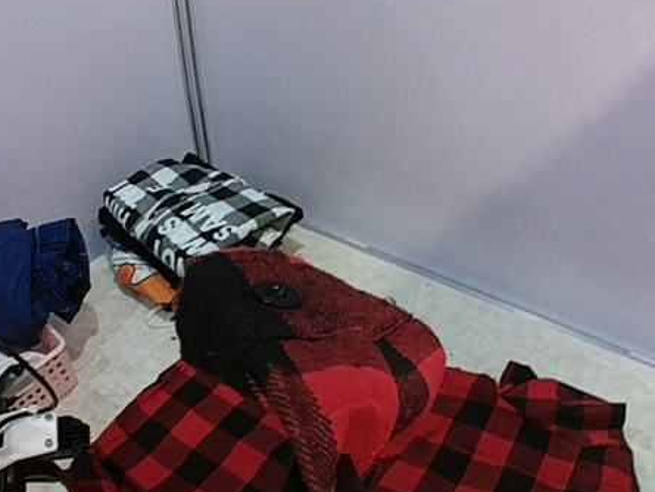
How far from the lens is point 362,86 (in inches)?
28.79

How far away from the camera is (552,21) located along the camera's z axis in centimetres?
51.2

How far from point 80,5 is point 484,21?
648 millimetres

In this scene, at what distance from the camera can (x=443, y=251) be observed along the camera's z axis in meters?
0.789

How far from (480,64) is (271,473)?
22.10 inches

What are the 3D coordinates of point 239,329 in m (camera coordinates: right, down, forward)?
(-0.019, 0.018, 0.108)

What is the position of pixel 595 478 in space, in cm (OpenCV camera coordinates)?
(30.3, 26.6, 47.5)

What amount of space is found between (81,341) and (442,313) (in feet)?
1.813

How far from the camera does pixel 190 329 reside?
0.117 meters

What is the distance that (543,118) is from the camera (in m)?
0.582

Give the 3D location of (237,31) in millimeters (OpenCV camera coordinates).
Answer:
(-160, -381, 831)

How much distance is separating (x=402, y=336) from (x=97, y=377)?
2.117 ft

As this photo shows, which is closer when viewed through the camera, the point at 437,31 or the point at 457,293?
the point at 437,31

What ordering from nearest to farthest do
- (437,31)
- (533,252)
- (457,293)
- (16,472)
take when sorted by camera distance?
(16,472) < (437,31) < (533,252) < (457,293)

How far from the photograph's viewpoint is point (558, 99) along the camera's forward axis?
558mm

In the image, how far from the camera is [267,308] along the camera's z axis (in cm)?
11.9

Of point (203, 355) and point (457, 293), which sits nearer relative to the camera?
point (203, 355)

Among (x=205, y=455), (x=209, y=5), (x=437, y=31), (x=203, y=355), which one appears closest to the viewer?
(x=203, y=355)

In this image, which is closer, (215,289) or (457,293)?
(215,289)

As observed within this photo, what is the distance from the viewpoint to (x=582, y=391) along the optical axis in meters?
0.598

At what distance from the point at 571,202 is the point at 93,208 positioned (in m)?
0.826

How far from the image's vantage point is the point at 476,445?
545mm

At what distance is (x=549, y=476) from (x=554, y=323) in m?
0.271
